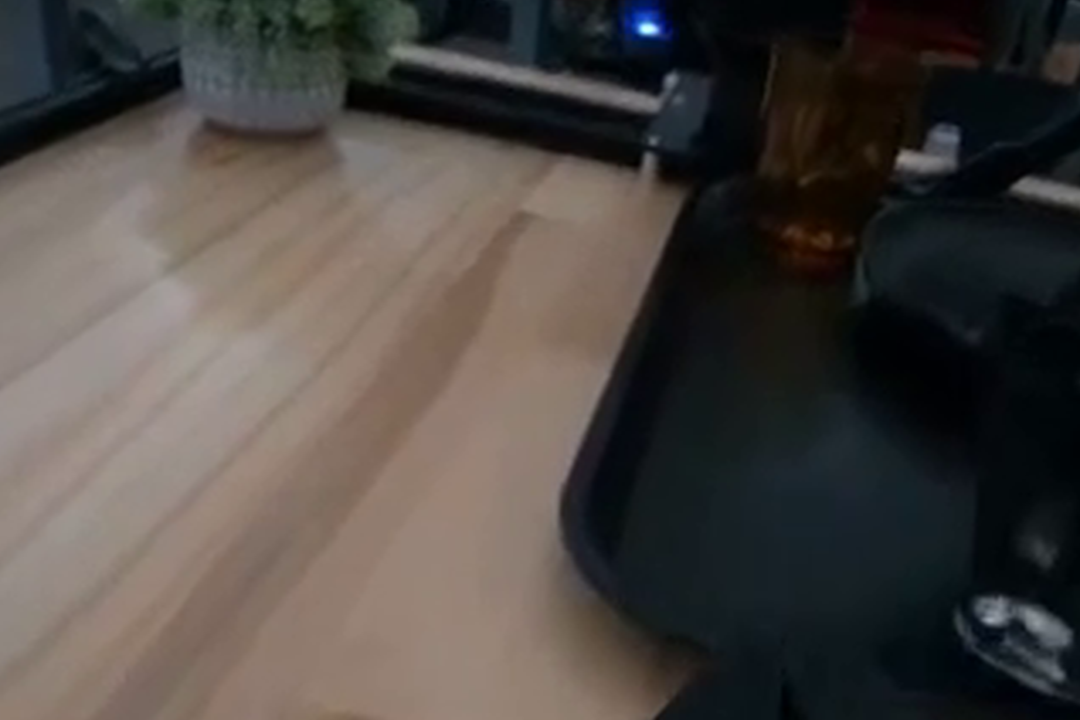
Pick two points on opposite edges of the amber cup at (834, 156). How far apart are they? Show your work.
Physical size ≈ 7.2 cm
Opposite edges: (767, 150), (892, 162)
Size in the image = √((892 - 767)² + (162 - 150)²) = 126 px
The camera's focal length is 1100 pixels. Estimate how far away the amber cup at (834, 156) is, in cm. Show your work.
Depth = focal length · physical size / size in the image = 1100 · 7.2 / 126 = 62.9 cm
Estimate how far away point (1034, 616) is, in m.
0.380
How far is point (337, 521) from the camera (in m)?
0.363
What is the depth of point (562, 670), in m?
0.324
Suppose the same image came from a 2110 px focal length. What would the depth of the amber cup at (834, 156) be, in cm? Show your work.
Depth = focal length · physical size / size in the image = 2110 · 7.2 / 126 = 120.6 cm
